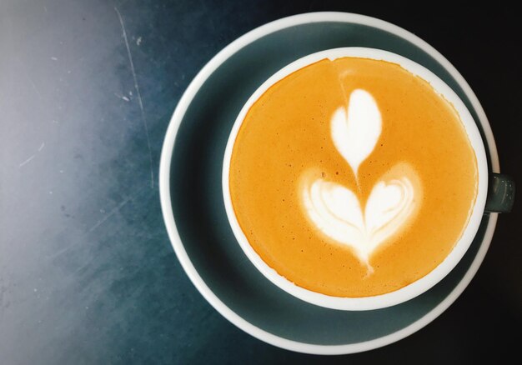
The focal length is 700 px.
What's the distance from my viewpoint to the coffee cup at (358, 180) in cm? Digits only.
27.9
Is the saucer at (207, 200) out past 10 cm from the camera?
yes
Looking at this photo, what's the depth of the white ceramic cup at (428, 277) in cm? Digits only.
28.0
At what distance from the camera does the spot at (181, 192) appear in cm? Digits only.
29.8
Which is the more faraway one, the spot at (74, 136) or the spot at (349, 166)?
spot at (74, 136)
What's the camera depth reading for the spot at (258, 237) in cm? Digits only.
28.2
